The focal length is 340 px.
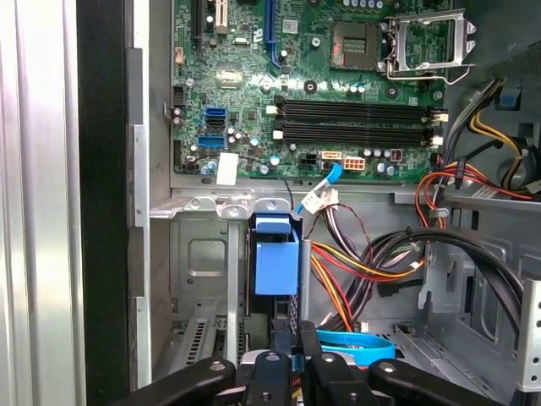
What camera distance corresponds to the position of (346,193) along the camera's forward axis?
1.061 feet

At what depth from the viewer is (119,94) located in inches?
5.47

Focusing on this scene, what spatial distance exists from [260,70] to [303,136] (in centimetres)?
7.0

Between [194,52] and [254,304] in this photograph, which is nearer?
[254,304]

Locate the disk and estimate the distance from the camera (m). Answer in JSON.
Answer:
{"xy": [276, 265], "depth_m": 0.167}

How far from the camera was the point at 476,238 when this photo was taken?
26.4 centimetres

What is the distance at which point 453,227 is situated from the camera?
29.0 centimetres

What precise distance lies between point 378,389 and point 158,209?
0.127 m

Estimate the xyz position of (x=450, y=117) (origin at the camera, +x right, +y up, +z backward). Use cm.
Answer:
(17.6, 8.7, -32.3)

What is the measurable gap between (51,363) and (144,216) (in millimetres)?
279

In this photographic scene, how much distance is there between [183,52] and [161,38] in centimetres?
4.0

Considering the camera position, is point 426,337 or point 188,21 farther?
point 426,337

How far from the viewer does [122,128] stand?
140 millimetres

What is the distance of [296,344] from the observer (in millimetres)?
146

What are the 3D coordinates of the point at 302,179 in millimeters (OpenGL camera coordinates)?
(30, 26, -317)

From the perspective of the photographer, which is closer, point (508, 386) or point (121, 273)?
point (121, 273)

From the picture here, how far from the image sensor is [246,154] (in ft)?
0.990

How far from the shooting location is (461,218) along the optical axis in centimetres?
32.1
